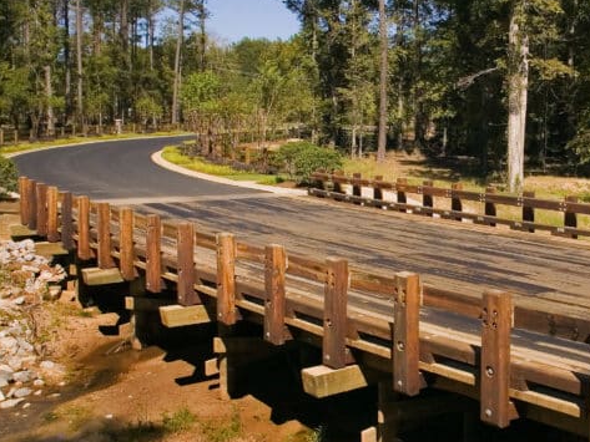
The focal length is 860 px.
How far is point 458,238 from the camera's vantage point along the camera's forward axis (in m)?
16.6

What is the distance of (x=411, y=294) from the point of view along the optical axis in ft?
25.4

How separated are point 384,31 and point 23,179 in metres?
28.8

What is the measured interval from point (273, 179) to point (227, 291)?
2198 centimetres

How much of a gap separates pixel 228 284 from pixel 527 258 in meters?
5.58

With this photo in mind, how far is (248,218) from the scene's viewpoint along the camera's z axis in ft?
65.3

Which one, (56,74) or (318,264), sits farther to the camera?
(56,74)

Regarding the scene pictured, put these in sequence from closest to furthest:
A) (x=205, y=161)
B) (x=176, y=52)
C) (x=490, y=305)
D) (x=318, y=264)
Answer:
(x=490, y=305) → (x=318, y=264) → (x=205, y=161) → (x=176, y=52)

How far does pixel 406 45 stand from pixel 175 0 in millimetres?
30569

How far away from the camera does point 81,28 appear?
68.2 meters

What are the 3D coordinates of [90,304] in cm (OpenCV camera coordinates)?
(-401, 169, 1788)

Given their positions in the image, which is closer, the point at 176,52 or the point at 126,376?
the point at 126,376

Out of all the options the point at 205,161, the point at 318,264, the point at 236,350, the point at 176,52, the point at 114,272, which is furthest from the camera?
the point at 176,52

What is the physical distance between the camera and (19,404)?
1314cm

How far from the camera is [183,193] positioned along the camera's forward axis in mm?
26356

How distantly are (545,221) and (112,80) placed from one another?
4839cm

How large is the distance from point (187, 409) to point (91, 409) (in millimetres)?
1408

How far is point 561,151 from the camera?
49404 mm

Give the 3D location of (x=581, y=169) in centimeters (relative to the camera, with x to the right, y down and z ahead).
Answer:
(1470, -269, 4283)

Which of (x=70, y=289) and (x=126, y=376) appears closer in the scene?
(x=126, y=376)

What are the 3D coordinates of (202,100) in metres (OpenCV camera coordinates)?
(-4.60, -6.17, 45.99)

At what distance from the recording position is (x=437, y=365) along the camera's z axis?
7.77 m

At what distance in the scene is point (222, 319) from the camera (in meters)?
11.0
